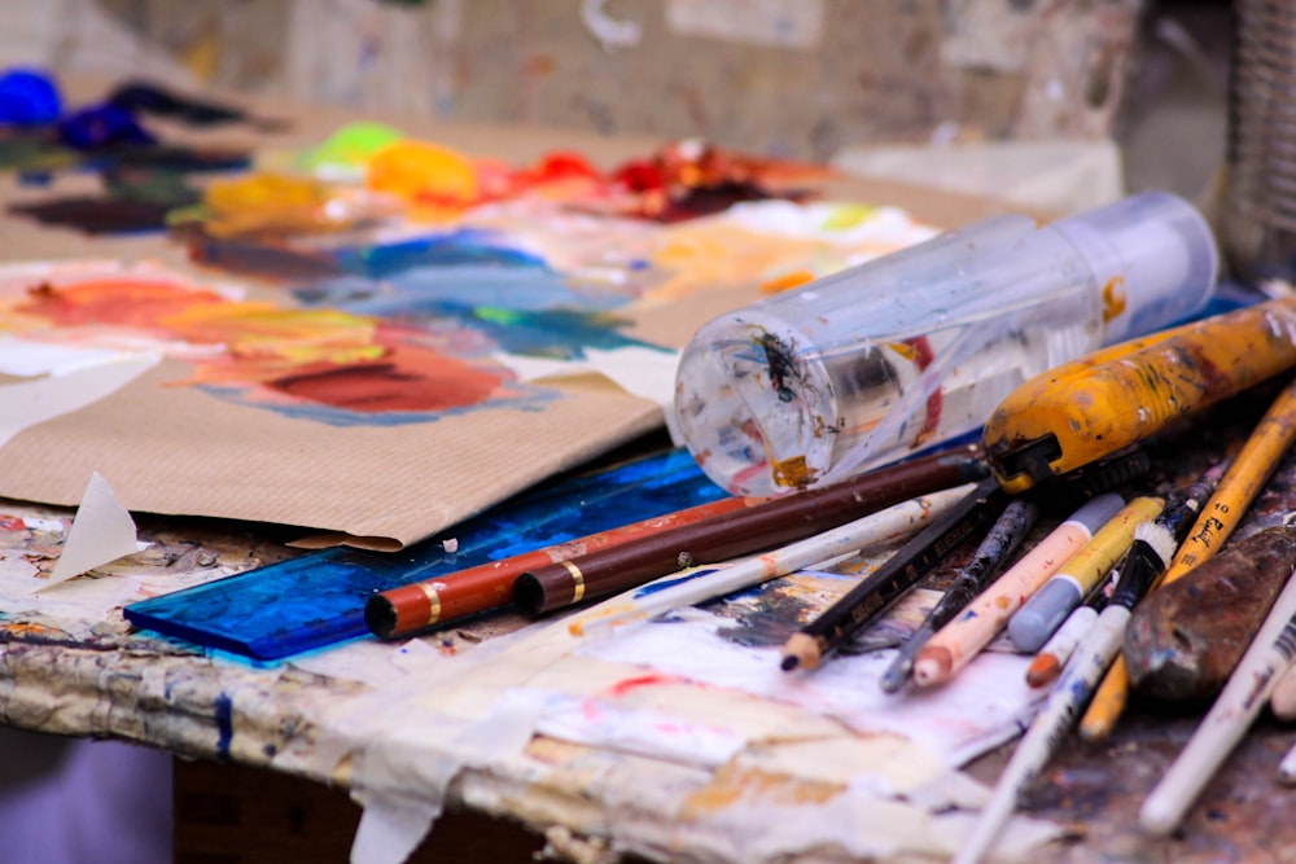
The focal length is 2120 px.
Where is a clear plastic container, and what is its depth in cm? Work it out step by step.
Location: (928, 340)
Edges: (679, 433), (1208, 231)
Span in the image = sqrt((1208 - 679)^2 + (433 - 231)^2) = 566 px
Real span: about 12.9 cm
Depth = focal length * real span / span in the image = 2120 * 12.9 / 566 = 48.3 cm
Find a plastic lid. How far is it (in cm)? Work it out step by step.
Location: (1146, 261)
Edges: (1090, 210), (1199, 310)
Span in the image = sqrt((1199 - 1090)^2 + (310 - 210)^2) = 148 px
Real span: about 3.8 cm
Depth = focal length * real span / span in the image = 2120 * 3.8 / 148 = 54.4 cm
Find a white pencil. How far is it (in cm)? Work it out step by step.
Location: (774, 561)
Edges: (572, 631), (972, 487)
Span in the image = sqrt((972 - 572)^2 + (631 - 487)^2) = 425 px
Real span: about 9.0 cm
Depth = focal length * real span / span in the image = 2120 * 9.0 / 425 = 44.9 cm
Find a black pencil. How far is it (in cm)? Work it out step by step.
Location: (896, 577)
Edges: (784, 667), (1002, 491)
Span in the image = sqrt((1002 - 784)^2 + (667 - 491)^2) = 280 px
Real span: about 5.7 cm
Depth = focal length * real span / span in the image = 2120 * 5.7 / 280 = 43.2 cm
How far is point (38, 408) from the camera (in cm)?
52.1
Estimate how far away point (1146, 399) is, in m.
0.459
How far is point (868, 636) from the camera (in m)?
0.418
